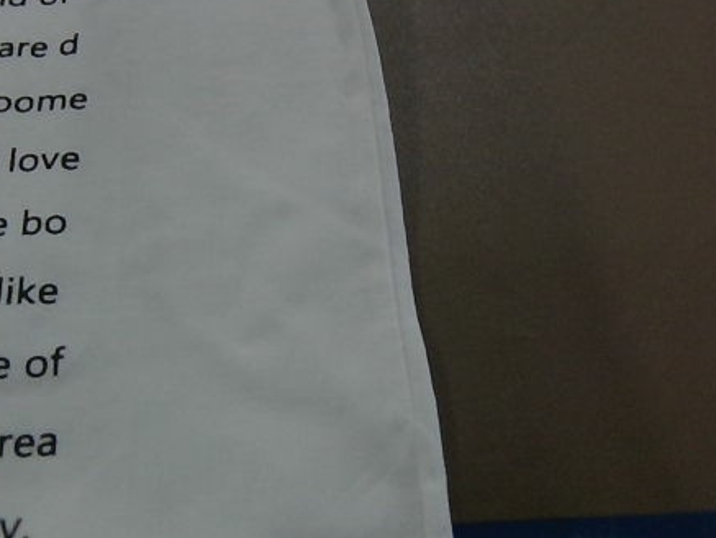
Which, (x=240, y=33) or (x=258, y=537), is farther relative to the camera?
(x=240, y=33)

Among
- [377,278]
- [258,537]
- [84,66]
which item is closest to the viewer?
[258,537]

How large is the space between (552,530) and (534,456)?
0.019m

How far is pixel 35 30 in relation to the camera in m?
0.253

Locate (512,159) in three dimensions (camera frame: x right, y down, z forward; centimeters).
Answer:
(4.9, -3.5, 24.7)

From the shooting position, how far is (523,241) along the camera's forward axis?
0.237 metres

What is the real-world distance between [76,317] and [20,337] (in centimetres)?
1.7

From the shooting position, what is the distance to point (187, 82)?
249 millimetres

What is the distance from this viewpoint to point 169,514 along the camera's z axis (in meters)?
0.203

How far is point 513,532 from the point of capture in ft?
0.683

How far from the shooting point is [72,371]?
21.5 cm

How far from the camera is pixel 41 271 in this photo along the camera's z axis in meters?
0.224

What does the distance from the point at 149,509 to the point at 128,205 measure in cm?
9.1

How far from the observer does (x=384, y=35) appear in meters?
0.262

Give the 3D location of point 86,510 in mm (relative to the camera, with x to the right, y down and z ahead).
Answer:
(-73, 65, 202)

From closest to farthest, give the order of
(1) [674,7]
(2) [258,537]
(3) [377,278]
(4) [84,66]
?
(2) [258,537] < (3) [377,278] < (4) [84,66] < (1) [674,7]

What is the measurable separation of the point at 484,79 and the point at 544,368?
0.324 ft

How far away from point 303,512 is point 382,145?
114mm

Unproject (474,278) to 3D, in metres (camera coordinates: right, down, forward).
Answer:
(0.035, 0.003, 0.233)

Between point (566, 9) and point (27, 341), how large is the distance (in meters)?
0.211

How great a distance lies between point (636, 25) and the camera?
0.268 metres

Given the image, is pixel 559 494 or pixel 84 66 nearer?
pixel 559 494

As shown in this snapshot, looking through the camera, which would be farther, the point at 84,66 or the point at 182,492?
the point at 84,66
